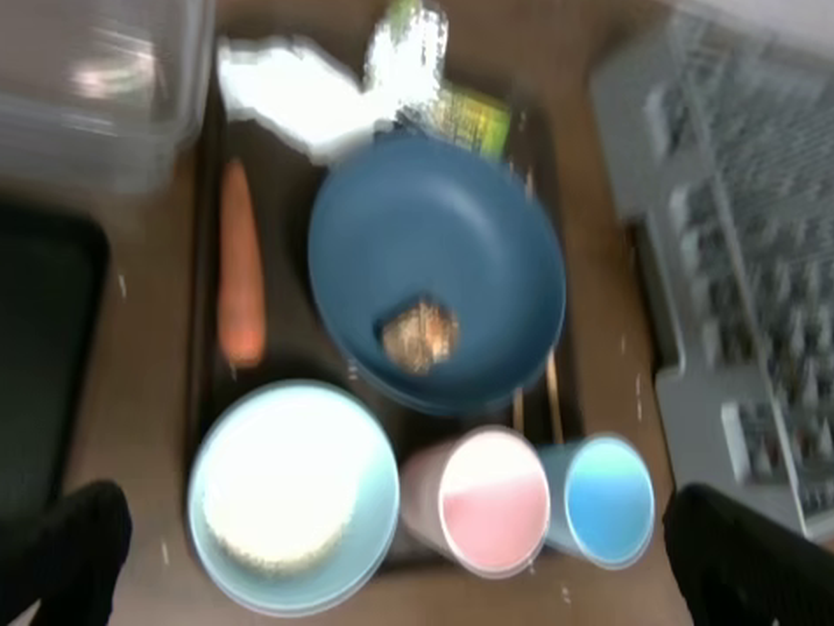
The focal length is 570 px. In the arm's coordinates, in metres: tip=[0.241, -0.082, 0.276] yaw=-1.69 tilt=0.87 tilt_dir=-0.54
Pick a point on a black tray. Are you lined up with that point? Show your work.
Black tray: at (302, 355)
Where the gripper would land if lowered straight down: (199, 499)
Offset right in the image: about 0.060 m
Offset up in the image: about 0.093 m
Image right, in the arm's axes = (cos(yaw), sin(yaw)) = (cos(-1.69), sin(-1.69)) = (-0.119, -0.993)
Image up, in the arm's axes = (-sin(yaw), cos(yaw)) = (0.993, -0.119)
Move = offset right * image right + offset up * image up = 0.060 * (-0.119, -0.993) + 0.093 * (0.993, -0.119) = (0.085, -0.071) m
New position = tip + move = (0.241, -0.082) + (0.085, -0.071) = (0.326, -0.153) m
Length of the move = sqrt(0.085^2 + (-0.071)^2) = 0.111 m
Lined up (within 0.02 m)? 0.111 >= 0.02, so no
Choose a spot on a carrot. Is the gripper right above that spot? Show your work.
Carrot: at (240, 263)
Where the gripper would land if lowered straight down: (199, 499)
Offset right in the image: about 0.010 m
Offset up in the image: about 0.141 m
Image right, in the arm's axes = (cos(yaw), sin(yaw)) = (cos(-1.69), sin(-1.69)) = (-0.119, -0.993)
Image up, in the arm's axes = (-sin(yaw), cos(yaw)) = (0.993, -0.119)
Move = offset right * image right + offset up * image up = 0.010 * (-0.119, -0.993) + 0.141 * (0.993, -0.119) = (0.139, -0.027) m
New position = tip + move = (0.241, -0.082) + (0.139, -0.027) = (0.380, -0.109) m
Length of the move = sqrt(0.139^2 + (-0.027)^2) = 0.142 m
Lined up (within 0.02 m)? 0.142 >= 0.02, so no
